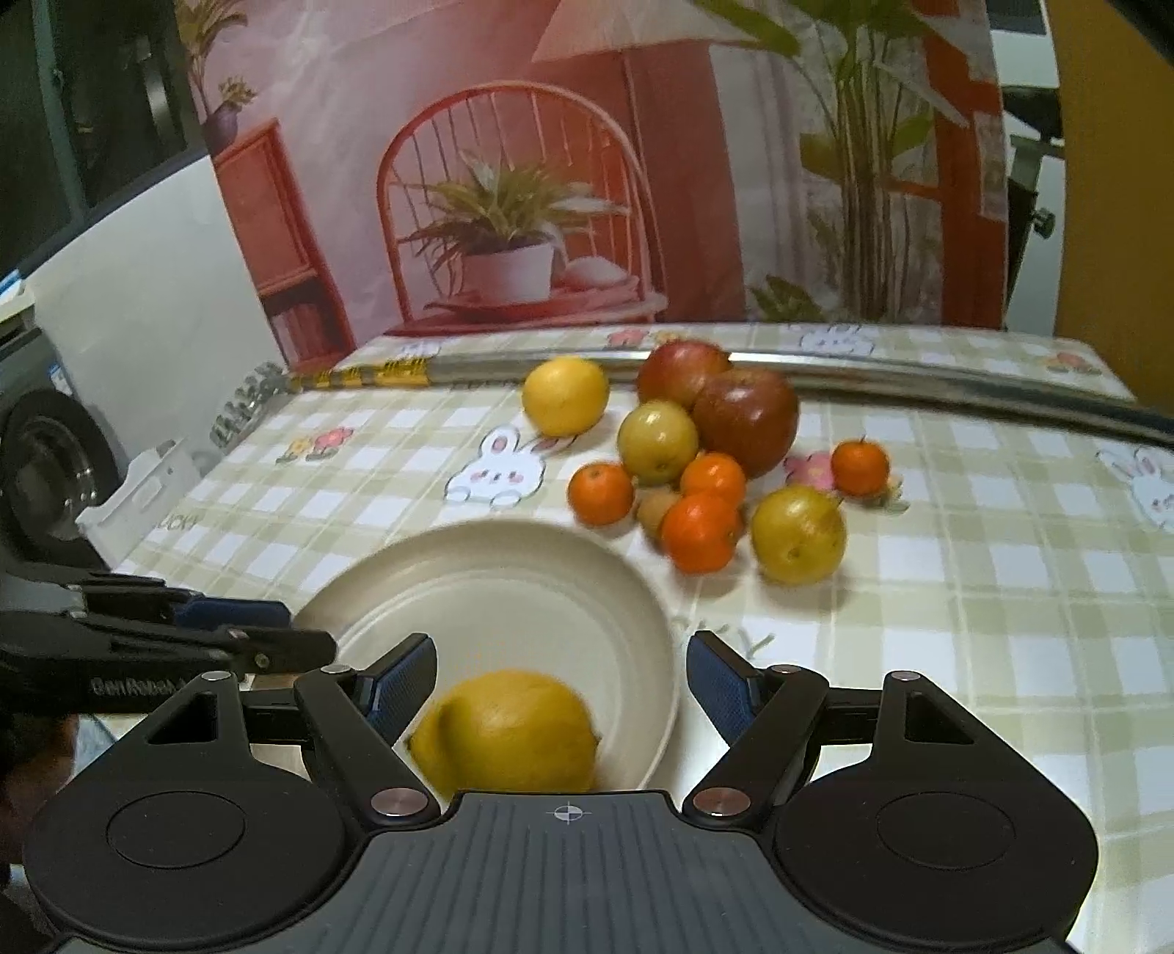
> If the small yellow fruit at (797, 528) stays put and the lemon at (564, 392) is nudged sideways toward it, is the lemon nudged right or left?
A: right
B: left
A: right
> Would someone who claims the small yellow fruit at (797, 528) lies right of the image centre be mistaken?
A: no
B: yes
A: no
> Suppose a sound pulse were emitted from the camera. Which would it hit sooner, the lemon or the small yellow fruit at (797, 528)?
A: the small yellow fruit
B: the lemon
A: the small yellow fruit
